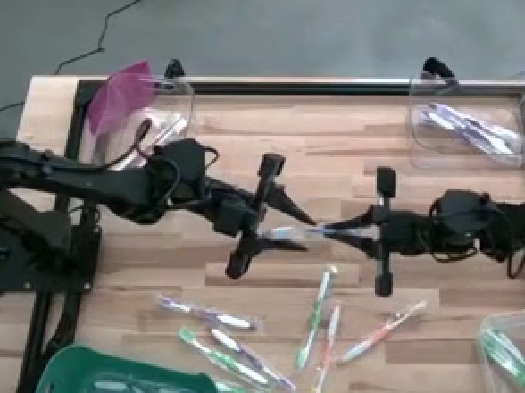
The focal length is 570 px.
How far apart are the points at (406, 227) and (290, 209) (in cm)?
15.9
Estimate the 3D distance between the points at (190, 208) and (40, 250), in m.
0.275
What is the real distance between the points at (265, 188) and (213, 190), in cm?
7.2
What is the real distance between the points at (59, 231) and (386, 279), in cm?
51.8
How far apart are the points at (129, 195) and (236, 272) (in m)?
0.180
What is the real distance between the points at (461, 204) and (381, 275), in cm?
15.0
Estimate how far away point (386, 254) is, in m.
0.826
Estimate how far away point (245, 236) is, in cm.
79.2
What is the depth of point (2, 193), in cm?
78.7
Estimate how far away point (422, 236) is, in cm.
80.7
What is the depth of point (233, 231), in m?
0.736
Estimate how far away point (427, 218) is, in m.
0.812
